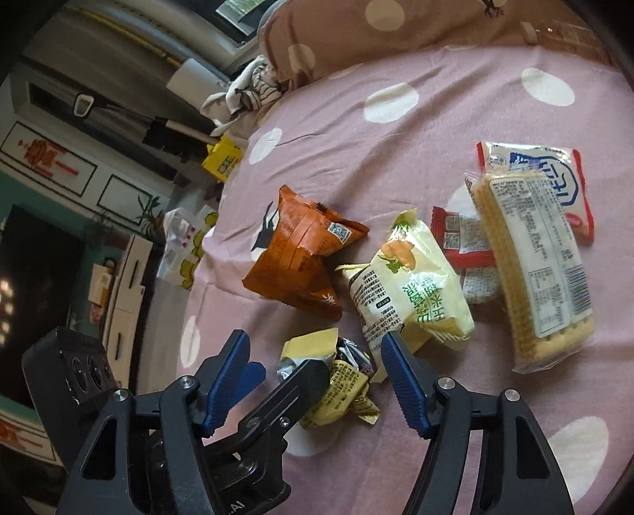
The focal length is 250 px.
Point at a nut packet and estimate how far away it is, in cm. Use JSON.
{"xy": [289, 272], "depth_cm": 16.3}
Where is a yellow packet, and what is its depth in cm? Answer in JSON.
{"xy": [346, 394], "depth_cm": 12.2}
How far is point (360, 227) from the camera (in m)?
0.184
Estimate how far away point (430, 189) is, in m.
0.167
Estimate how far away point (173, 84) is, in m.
0.613
